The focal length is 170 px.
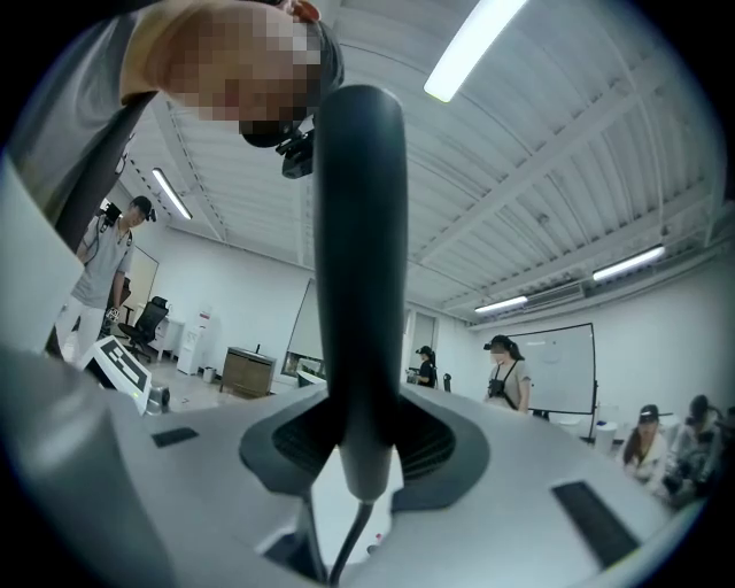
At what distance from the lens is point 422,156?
51.07 inches

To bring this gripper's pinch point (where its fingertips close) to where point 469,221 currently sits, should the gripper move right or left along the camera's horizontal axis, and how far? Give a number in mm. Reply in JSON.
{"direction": "right", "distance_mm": 1098}

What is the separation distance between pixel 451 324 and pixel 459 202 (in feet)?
11.68

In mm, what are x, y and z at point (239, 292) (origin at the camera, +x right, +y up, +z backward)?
(-2571, 39, -2939)

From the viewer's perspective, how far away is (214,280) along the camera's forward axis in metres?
2.77

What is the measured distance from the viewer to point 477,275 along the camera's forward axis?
2.83 metres

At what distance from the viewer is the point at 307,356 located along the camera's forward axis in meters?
3.24

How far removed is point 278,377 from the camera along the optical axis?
2.85m

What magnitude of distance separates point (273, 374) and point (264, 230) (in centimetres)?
269.0

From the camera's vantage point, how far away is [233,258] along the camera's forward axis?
3.01m

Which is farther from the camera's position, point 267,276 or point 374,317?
point 267,276

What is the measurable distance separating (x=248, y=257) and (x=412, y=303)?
3912 mm

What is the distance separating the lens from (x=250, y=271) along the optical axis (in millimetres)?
3108

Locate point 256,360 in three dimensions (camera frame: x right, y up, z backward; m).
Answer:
(-1.775, -1.035, -2.336)

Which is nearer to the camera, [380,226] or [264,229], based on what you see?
[380,226]

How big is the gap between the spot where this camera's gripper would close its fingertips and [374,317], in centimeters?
6.5

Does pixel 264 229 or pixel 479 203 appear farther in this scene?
pixel 264 229

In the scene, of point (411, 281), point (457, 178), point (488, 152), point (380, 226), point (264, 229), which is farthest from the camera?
point (411, 281)

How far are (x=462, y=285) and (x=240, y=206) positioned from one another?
4279 millimetres

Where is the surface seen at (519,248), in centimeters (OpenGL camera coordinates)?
(211.9, 64.6, -194.6)

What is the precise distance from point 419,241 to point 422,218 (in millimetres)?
456

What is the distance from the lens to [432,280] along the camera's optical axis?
3393mm

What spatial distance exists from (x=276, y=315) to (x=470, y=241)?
11.743 ft

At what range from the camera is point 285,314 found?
3215mm

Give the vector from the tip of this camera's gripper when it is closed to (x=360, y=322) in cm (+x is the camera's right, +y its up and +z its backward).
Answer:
(0.4, 4.3, 4.7)

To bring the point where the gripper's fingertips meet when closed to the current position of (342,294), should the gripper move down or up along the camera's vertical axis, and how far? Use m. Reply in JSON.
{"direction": "up", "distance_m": 0.053}

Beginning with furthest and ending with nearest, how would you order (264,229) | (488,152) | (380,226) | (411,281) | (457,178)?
(411,281) → (264,229) → (457,178) → (488,152) → (380,226)
